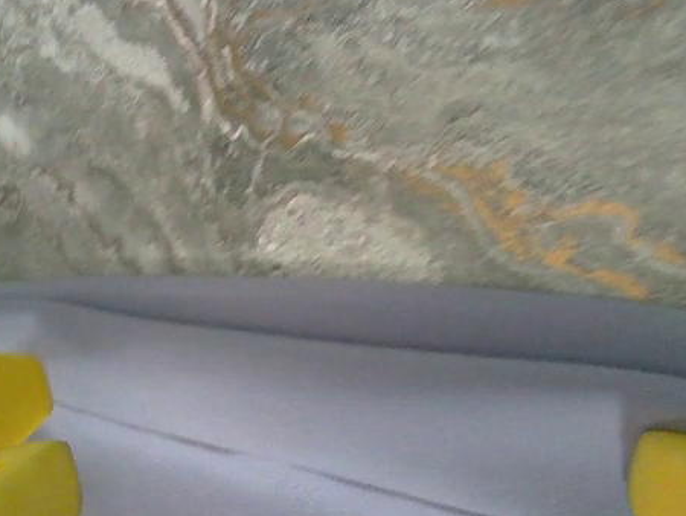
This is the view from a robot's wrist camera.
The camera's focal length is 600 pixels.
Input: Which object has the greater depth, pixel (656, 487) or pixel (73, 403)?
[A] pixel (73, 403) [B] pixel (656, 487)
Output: A
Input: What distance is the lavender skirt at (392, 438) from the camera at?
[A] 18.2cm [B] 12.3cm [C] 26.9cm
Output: B
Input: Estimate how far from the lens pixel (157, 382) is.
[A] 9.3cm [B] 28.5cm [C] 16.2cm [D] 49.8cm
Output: C
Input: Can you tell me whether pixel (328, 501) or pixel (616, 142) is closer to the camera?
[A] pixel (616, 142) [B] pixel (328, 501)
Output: A
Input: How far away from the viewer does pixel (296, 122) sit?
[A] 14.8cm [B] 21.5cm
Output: A
